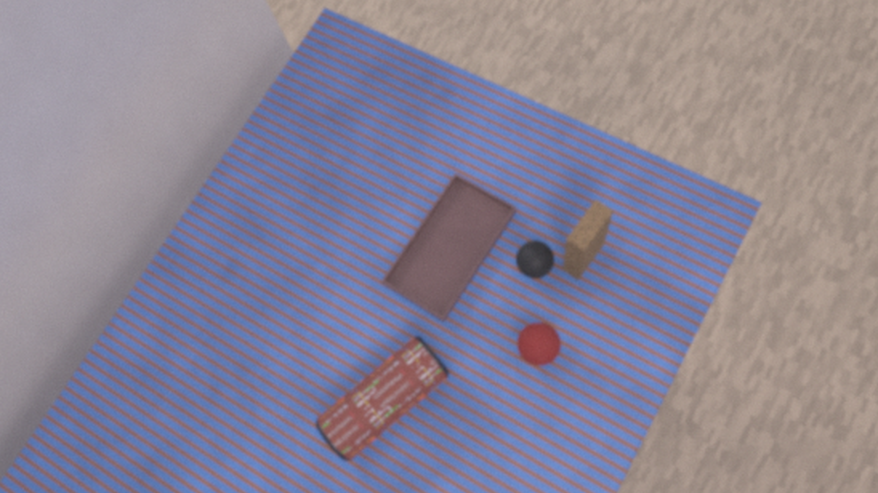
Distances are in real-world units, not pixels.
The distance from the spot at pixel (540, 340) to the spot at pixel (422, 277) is 150 mm.
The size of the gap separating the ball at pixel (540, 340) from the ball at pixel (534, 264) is 47 mm.
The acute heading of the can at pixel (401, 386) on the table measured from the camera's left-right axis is 40°.
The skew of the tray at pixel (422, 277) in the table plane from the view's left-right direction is 57°.
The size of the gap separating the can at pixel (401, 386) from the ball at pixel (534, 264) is 122 mm.
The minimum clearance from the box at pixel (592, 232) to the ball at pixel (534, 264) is 9 mm.
